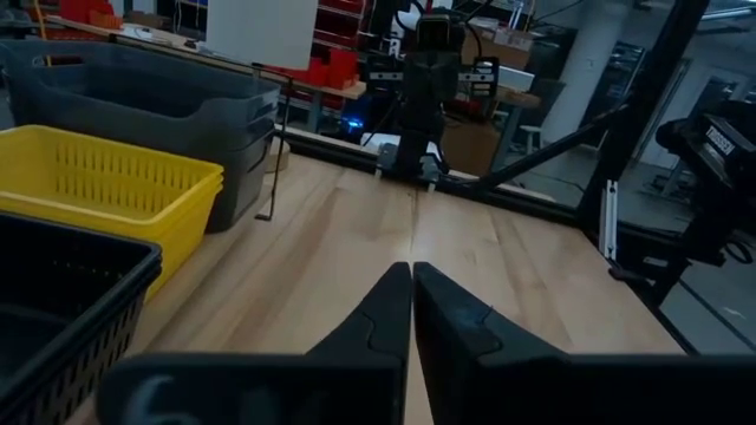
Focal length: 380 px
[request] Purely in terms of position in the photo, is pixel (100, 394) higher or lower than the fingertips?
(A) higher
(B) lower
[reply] B
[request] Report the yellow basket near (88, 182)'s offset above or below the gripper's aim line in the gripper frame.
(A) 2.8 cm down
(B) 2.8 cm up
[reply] A
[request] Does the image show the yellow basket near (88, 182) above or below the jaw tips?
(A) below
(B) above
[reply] B
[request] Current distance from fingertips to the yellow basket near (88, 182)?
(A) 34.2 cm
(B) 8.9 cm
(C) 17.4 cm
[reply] A
